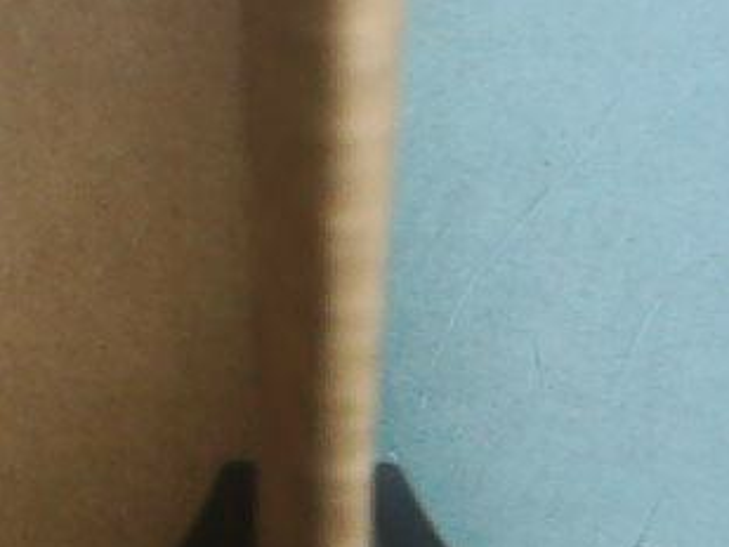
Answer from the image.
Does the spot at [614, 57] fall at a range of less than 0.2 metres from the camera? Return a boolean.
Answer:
False
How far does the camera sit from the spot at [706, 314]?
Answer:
About 0.327 metres.
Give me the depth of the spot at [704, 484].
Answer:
About 0.320 metres.
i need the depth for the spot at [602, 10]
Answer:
About 0.341 metres.
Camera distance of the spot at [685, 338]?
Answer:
About 0.326 metres.
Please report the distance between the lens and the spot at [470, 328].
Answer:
About 0.325 metres.
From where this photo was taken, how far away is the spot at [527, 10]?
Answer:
About 0.341 metres.
